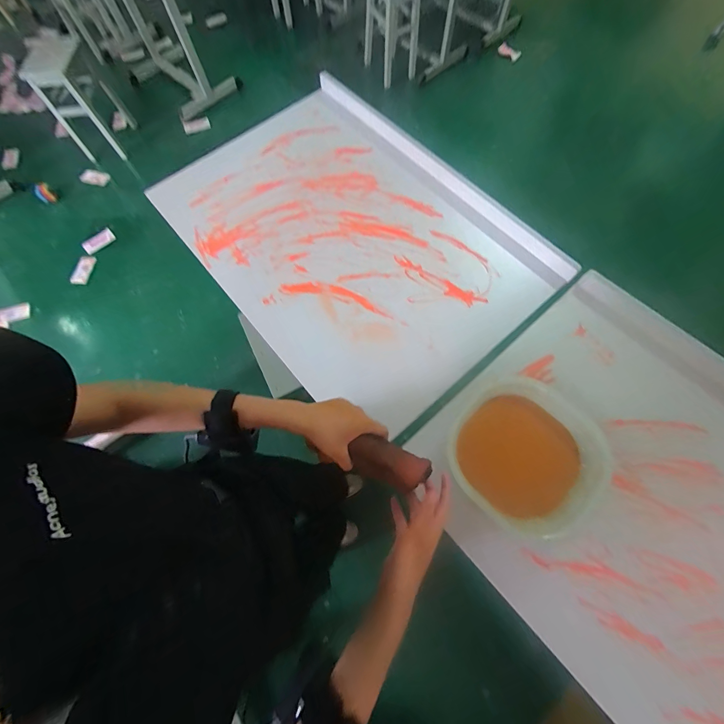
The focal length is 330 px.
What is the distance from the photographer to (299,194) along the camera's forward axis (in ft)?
2.785

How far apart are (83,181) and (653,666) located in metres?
2.766

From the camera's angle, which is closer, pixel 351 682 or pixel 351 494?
pixel 351 682

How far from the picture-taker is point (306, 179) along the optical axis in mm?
867

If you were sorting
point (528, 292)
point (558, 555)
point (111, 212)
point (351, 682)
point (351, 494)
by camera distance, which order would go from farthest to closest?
point (111, 212)
point (351, 494)
point (528, 292)
point (558, 555)
point (351, 682)

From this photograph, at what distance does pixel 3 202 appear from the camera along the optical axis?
169.2cm

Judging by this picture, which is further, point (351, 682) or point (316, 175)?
point (316, 175)

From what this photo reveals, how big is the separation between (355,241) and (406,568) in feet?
2.267

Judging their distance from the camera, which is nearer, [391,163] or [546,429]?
[546,429]

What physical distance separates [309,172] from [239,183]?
184 mm

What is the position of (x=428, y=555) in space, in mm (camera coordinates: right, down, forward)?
(75, 219, 369)

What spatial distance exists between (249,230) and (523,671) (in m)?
1.624

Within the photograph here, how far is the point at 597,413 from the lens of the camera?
632 millimetres

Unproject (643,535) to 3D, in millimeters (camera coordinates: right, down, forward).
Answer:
(473, 291, 550)

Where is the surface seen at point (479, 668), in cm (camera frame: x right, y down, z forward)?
(43.0, 111.9, 119.6)

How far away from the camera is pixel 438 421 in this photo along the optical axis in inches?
24.92

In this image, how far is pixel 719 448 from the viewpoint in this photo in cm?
61.1

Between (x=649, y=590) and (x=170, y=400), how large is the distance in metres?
0.769

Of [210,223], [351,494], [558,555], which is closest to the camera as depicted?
[558,555]

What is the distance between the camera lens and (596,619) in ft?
1.725

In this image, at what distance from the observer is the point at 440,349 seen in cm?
69.3

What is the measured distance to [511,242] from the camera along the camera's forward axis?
0.767 meters

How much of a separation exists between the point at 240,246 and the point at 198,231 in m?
0.136
